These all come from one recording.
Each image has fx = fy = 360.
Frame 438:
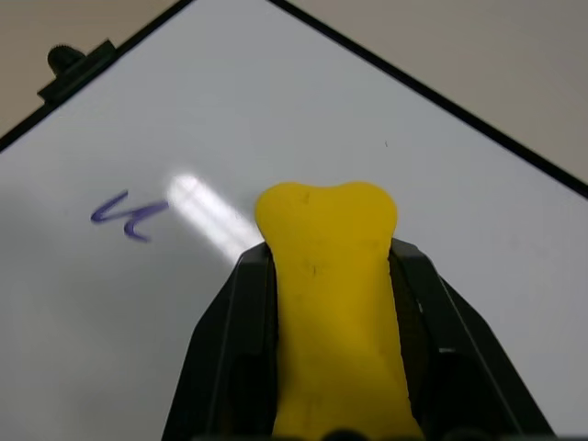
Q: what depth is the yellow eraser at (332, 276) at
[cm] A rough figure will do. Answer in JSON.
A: {"result_cm": 8}
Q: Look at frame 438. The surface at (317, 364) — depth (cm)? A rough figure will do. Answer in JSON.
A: {"result_cm": 7}
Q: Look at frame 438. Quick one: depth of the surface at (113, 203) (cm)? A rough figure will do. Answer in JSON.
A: {"result_cm": 12}
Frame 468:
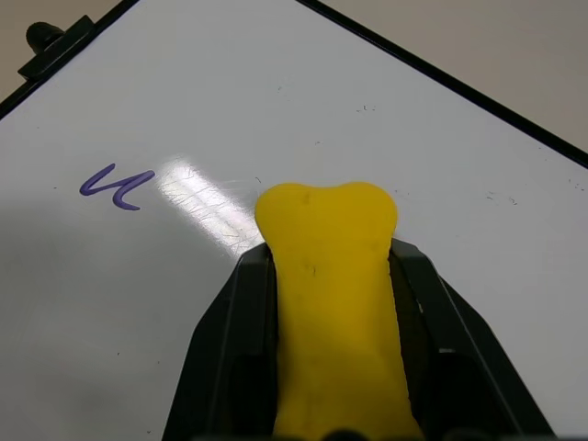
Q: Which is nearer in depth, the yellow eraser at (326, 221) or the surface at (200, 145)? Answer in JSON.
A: {"result": "yellow eraser at (326, 221)"}
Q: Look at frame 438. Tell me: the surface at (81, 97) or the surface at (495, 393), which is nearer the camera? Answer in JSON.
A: {"result": "surface at (495, 393)"}
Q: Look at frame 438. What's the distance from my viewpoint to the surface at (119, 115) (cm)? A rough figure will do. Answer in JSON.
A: {"result_cm": 13}
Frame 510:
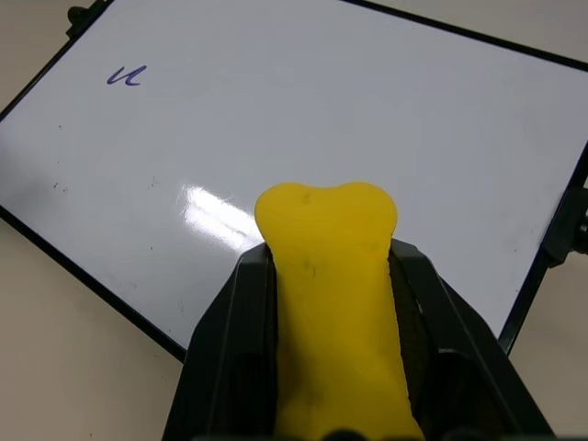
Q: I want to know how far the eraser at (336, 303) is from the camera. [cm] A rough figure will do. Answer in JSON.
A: {"result_cm": 8}
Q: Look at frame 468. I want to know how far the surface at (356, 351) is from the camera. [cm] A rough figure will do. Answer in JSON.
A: {"result_cm": 7}
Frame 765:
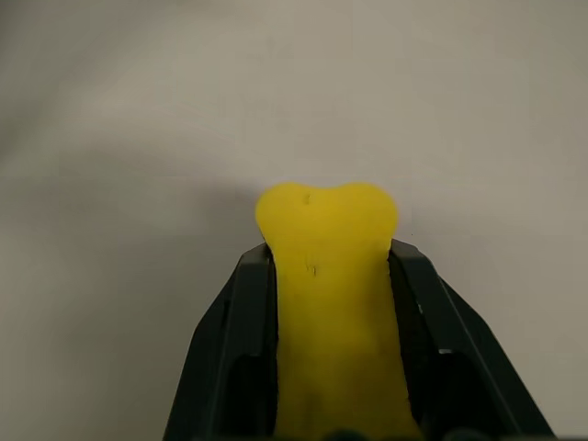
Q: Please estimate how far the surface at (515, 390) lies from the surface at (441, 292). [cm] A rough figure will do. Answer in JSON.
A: {"result_cm": 2}
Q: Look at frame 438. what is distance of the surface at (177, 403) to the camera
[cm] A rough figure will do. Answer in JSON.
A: {"result_cm": 6}
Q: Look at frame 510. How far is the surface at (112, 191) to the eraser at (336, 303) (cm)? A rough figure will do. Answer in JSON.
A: {"result_cm": 12}
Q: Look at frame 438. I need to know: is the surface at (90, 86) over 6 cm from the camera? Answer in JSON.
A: {"result": true}
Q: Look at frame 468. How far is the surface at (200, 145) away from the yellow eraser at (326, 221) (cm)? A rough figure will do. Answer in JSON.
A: {"result_cm": 6}
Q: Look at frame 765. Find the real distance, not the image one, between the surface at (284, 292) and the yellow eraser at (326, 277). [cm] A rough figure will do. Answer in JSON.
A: {"result_cm": 1}
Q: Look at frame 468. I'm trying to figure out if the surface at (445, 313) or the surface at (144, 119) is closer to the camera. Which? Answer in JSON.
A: {"result": "surface at (445, 313)"}
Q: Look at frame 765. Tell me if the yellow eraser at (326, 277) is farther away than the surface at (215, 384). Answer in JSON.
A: {"result": true}
